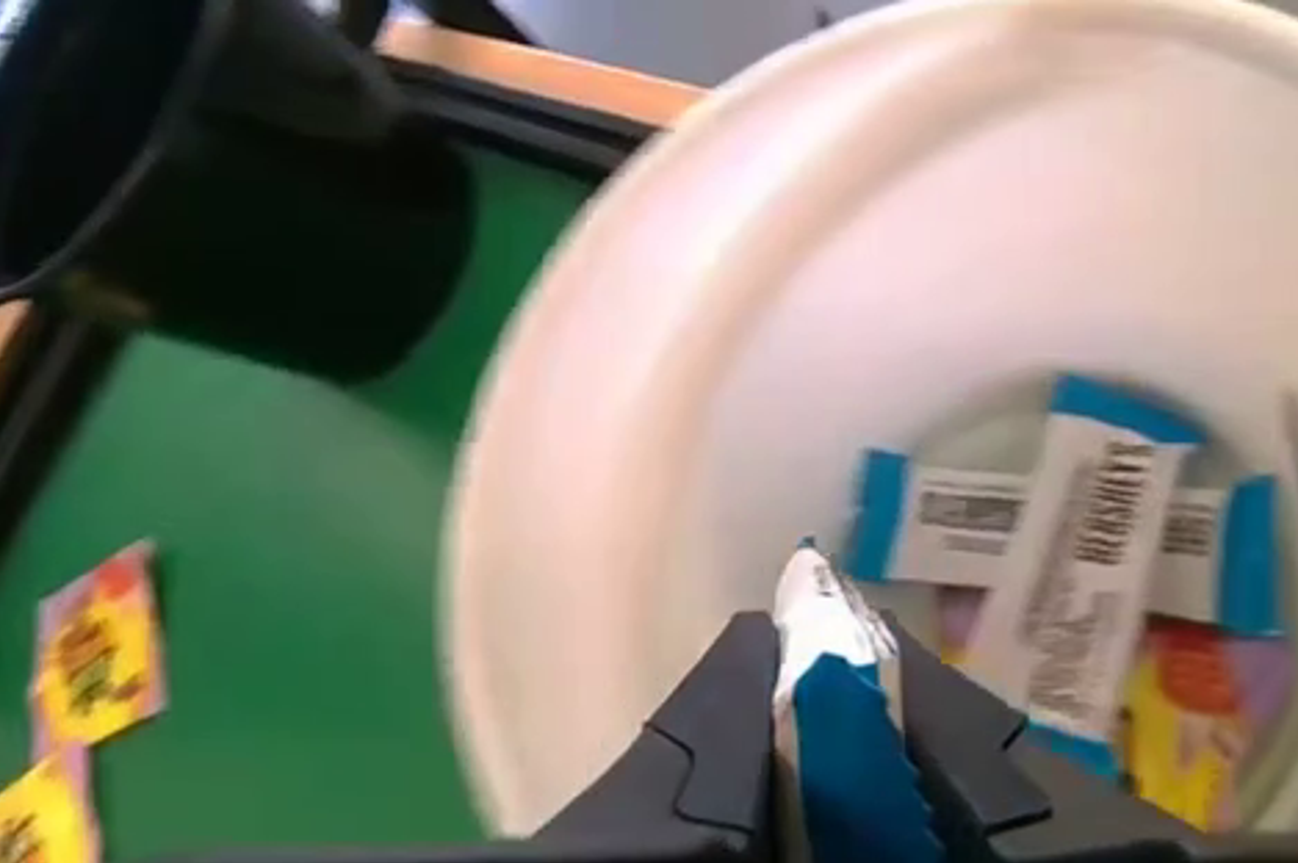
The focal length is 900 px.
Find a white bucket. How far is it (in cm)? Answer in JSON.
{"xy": [1141, 192], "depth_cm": 14.0}
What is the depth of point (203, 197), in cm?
25.6
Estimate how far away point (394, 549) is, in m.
0.323
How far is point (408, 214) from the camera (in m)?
0.319
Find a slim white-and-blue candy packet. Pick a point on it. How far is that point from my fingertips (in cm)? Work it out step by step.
Where the fingertips would meet: at (819, 653), depth ≈ 10.9 cm
Slim white-and-blue candy packet: at (1061, 620), depth ≈ 17.6 cm
Forward = object depth - fingertip depth = 17.6 - 10.9 = 6.7 cm
Right of the fingertips ≈ 5.4 cm
Down from the fingertips ≈ 0.5 cm
Distance = sqrt(forward^2 + right^2 + down^2) = sqrt(6.7^2 + 5.4^2 + 0.5^2) = 8.6 cm
